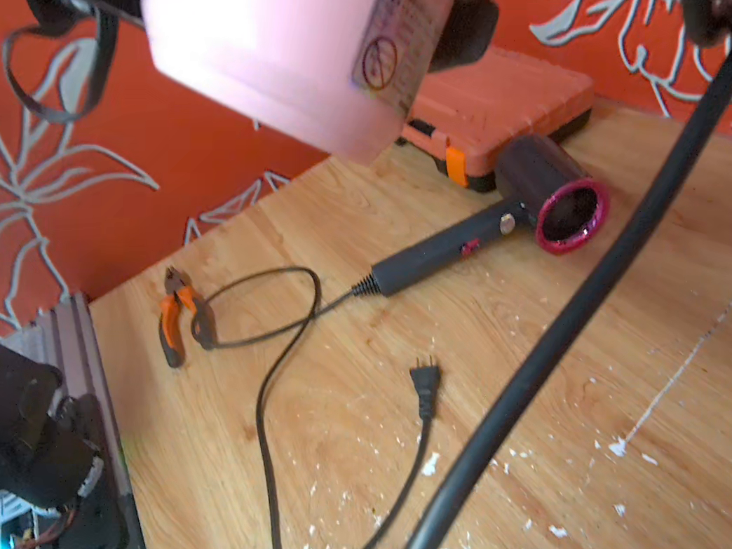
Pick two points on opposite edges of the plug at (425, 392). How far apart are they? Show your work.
Physical size ~ 4.8 cm
Endpoints: (425, 364), (425, 421)
Size in the image = 421 - 364 = 57 px
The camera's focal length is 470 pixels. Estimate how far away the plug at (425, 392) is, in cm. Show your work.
Distance from the camera = focal length * physical size / size in the image = 470 * 4.8 / 57 = 39.6 cm
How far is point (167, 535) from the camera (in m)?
0.403
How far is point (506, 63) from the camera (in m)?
0.646
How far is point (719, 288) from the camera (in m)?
0.413
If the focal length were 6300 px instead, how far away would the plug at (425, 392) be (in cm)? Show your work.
Distance from the camera = focal length * physical size / size in the image = 6300 * 4.8 / 57 = 530.5 cm
